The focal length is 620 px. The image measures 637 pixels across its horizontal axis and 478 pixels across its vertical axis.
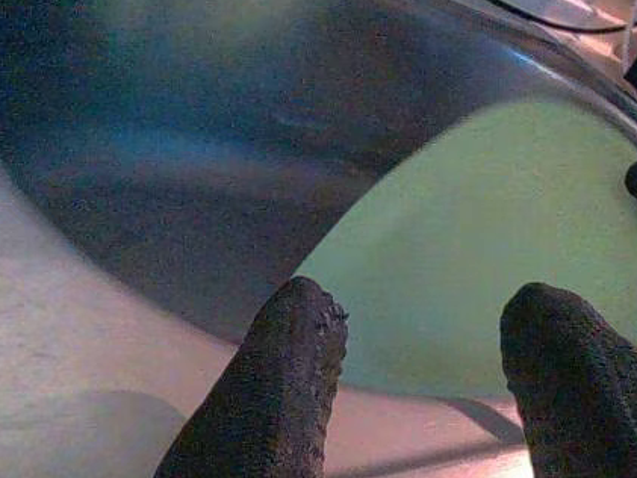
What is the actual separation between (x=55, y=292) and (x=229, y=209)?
357 mm

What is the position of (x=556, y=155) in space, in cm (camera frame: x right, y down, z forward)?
(12.0, -4.2, 30.4)

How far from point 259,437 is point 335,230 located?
0.908 feet

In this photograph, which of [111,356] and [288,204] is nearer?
[111,356]

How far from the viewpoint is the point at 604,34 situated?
25.41 inches

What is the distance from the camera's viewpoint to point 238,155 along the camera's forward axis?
501 mm

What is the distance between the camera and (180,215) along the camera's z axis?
0.451m

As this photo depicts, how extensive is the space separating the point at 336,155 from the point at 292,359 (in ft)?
1.563

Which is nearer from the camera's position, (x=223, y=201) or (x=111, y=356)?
(x=111, y=356)

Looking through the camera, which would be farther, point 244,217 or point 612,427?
point 244,217

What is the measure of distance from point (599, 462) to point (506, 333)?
34mm

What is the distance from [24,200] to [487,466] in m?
0.119

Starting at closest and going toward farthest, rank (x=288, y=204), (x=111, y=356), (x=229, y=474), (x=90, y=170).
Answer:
(x=229, y=474) → (x=111, y=356) → (x=90, y=170) → (x=288, y=204)

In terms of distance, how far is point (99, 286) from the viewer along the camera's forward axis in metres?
0.129

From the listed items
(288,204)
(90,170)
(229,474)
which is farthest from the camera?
(288,204)

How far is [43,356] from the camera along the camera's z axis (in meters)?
0.110

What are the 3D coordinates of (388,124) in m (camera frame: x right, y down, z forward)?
(0.061, -0.100, 0.545)

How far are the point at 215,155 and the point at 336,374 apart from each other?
414mm

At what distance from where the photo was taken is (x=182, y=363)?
120 millimetres

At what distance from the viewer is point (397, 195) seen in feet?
1.079

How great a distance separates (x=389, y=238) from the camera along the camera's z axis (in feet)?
1.021

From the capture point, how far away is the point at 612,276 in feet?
0.861

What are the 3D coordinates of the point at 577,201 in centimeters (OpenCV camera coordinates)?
(12.4, -1.8, 28.8)
